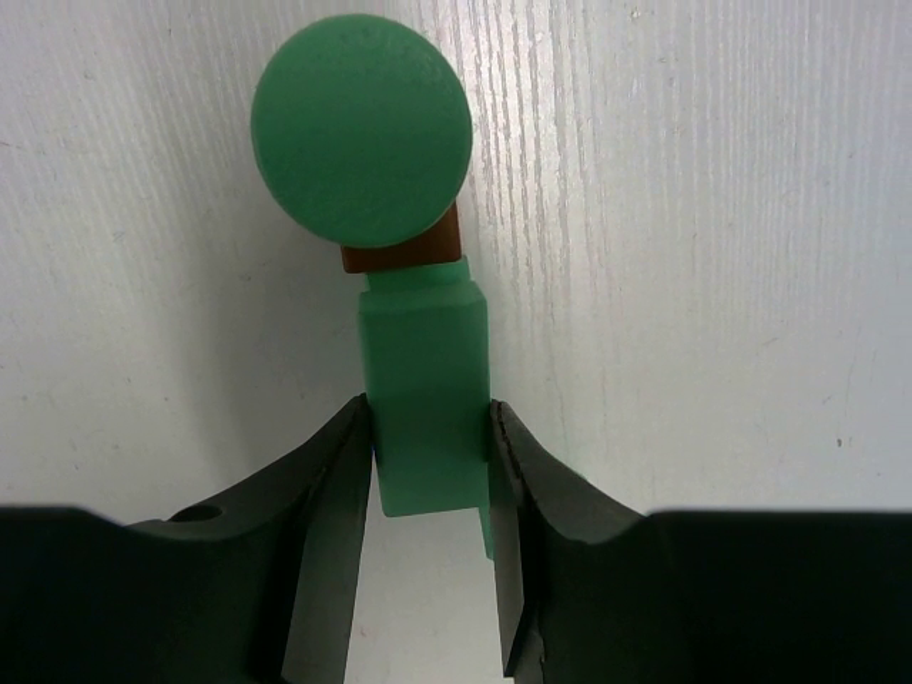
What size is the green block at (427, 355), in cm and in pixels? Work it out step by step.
Real size ≈ 6.4 cm
Edge pixels: (417, 268), (445, 509)
Size in the image = √((445 − 417)² + (509 − 268)²) = 243 px
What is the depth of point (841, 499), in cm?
21.0
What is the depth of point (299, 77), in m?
0.069
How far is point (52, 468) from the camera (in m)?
0.182
